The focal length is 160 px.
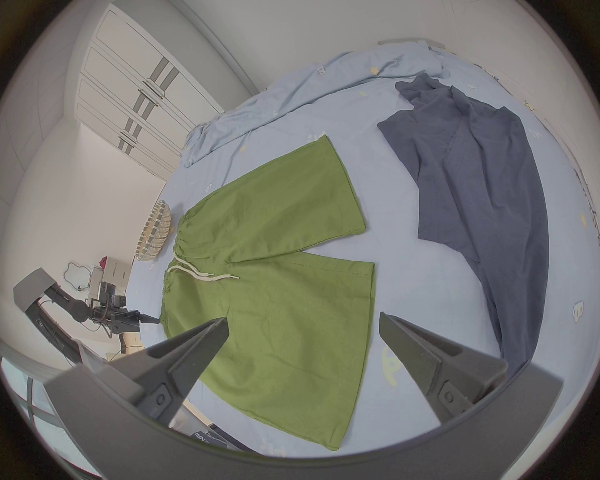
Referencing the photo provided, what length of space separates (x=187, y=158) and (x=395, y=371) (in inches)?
47.90

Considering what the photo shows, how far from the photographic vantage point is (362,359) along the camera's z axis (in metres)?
0.158

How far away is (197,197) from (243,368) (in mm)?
562

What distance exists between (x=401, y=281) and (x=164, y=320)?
1.784 ft

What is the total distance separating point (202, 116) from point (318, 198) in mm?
1415

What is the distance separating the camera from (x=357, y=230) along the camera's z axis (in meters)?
0.221

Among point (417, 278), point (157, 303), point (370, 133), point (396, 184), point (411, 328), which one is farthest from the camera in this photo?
point (157, 303)

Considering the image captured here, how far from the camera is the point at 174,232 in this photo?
52.3 cm

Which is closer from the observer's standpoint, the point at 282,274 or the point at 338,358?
the point at 338,358

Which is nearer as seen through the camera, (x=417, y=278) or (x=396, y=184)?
(x=417, y=278)

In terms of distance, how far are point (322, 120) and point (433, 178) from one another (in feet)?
1.083

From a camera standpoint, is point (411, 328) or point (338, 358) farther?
point (338, 358)

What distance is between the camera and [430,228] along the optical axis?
0.174 m

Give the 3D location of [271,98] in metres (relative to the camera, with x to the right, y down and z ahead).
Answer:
(-0.108, -0.551, 0.498)

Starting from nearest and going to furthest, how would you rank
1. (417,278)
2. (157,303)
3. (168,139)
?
1. (417,278)
2. (157,303)
3. (168,139)

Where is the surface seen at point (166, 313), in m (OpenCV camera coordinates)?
(-0.360, 0.200, 0.337)

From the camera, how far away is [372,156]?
264 millimetres

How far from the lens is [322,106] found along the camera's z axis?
41.1cm

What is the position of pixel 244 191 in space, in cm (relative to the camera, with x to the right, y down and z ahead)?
(-13.0, -11.5, 36.4)

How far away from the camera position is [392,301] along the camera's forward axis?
0.172m

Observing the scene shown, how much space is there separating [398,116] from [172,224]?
2.703 feet

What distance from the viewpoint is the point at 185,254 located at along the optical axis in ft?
1.225

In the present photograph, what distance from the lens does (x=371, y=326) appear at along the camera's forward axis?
17.1 centimetres
